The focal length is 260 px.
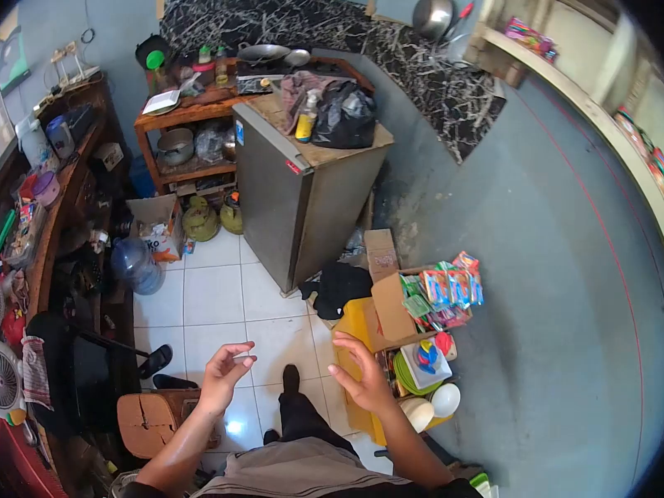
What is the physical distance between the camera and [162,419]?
665 mm

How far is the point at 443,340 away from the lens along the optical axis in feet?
3.400

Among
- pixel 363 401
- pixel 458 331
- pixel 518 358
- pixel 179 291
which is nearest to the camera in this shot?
pixel 363 401

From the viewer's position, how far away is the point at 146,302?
4.556ft

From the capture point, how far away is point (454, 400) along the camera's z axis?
913 mm

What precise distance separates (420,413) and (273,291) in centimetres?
119.6

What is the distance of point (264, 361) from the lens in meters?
1.394

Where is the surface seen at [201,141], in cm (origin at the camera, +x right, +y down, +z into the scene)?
(-81.7, -69.3, 136.6)

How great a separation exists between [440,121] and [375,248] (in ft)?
2.646

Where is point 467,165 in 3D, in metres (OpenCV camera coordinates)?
(0.577, -0.353, 0.934)

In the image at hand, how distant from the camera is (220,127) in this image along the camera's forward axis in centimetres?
137.7

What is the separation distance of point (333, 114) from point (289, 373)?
1336 mm

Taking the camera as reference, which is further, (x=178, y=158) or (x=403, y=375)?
(x=178, y=158)

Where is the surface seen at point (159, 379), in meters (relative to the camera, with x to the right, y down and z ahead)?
(-1.032, 0.787, 1.126)

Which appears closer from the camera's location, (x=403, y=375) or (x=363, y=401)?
(x=363, y=401)

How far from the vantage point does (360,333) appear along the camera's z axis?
3.573 feet

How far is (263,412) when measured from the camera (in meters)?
1.213

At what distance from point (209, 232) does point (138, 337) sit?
0.900m

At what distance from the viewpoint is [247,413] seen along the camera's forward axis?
1188mm

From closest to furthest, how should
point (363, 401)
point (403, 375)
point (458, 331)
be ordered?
point (363, 401) < point (403, 375) < point (458, 331)

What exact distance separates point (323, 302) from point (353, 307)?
358 mm

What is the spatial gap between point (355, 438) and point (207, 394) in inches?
53.06

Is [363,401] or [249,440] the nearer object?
[363,401]
